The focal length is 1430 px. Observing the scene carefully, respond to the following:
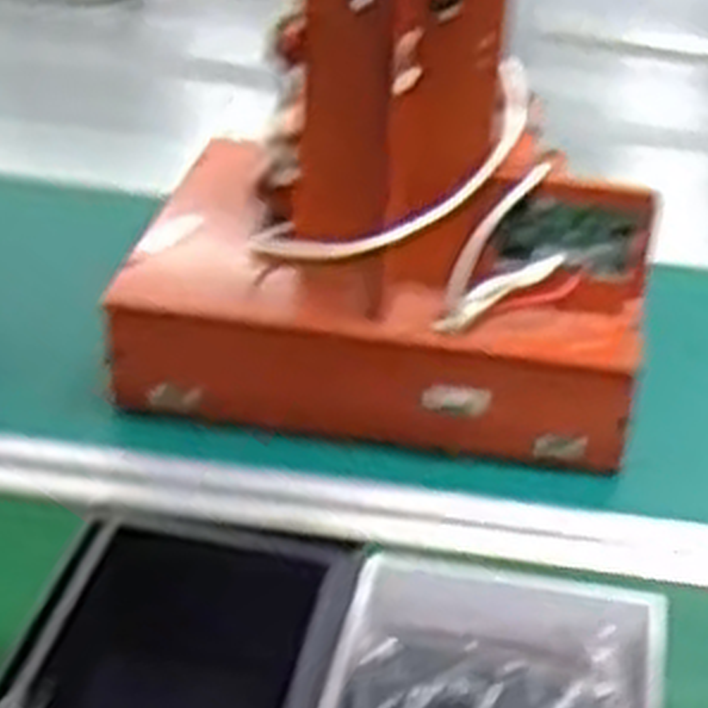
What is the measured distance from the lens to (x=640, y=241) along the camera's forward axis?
727 mm

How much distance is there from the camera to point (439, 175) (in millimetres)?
714

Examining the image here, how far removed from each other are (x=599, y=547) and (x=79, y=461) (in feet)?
0.890

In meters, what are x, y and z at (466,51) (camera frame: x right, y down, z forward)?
(0.054, -0.142, 0.699)

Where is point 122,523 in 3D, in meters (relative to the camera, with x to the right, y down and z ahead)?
(-0.091, 0.067, 0.577)

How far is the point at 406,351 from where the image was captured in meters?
0.731

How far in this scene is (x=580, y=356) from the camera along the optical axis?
72.3cm

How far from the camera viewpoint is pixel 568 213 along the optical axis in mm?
734

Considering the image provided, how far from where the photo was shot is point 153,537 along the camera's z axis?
0.576m

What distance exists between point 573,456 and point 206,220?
0.784 ft

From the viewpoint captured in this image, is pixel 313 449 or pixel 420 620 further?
pixel 313 449

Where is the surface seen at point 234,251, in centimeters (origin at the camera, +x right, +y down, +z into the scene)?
(-6.2, -5.3, 77.7)

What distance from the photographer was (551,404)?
72.5 centimetres

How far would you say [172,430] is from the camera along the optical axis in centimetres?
77.9

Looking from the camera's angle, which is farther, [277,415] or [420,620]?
[277,415]

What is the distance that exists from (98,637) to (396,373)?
0.805 ft

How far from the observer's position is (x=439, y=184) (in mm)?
718

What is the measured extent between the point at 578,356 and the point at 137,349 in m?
0.223

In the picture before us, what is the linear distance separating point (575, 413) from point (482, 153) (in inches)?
5.42

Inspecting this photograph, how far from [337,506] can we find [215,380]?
9.1 centimetres

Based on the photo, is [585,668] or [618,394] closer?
[585,668]
